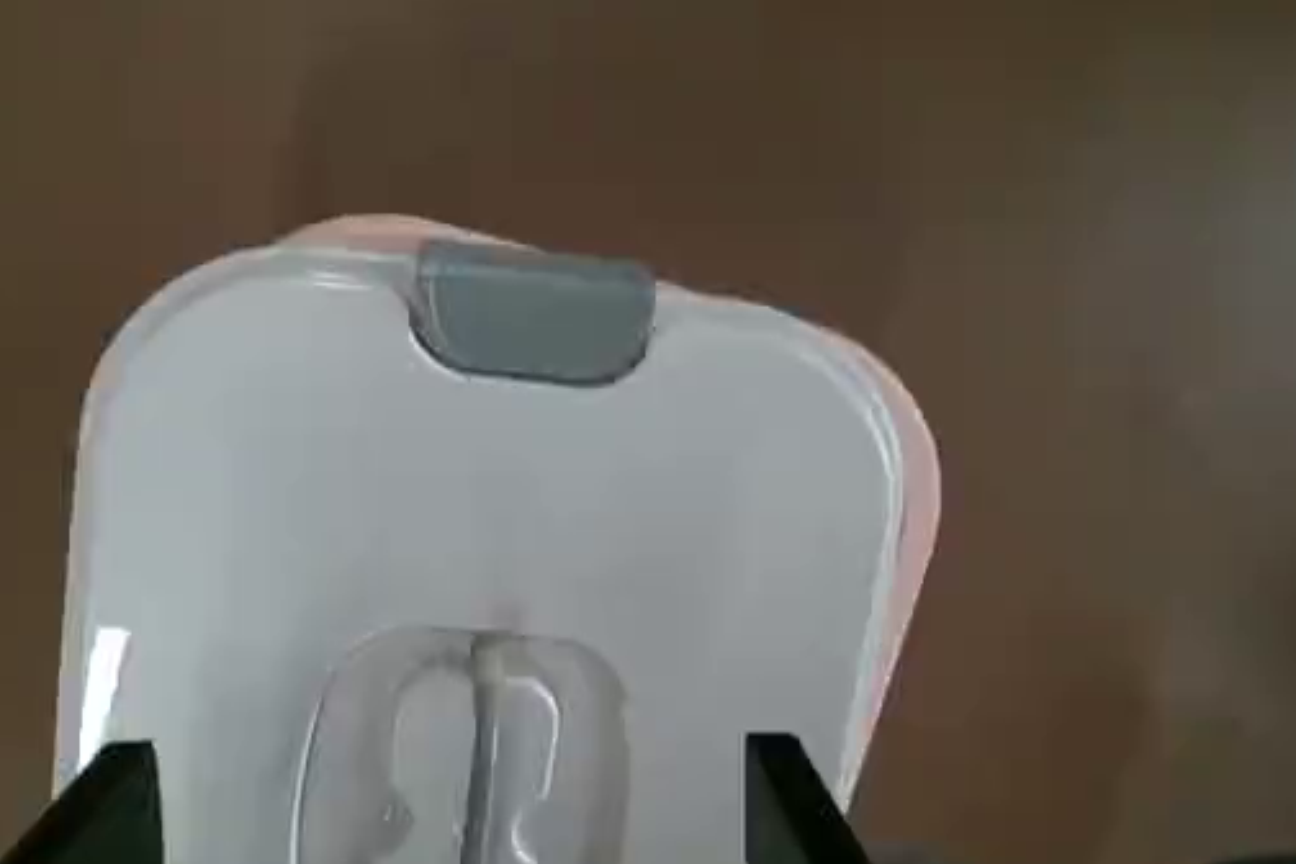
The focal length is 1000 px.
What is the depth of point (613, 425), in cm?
28.6
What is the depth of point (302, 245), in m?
0.27
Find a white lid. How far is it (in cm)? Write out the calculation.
Location: (376, 579)
Opposite edges: (68, 615), (886, 668)
Size in the image = √((886 − 68)² + (668 − 615)²) = 820 px
Actual size ≈ 24.7 cm
Depth = focal length × actual size / size in the image = 1000 × 24.7 / 820 = 30.1 cm
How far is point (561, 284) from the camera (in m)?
0.28
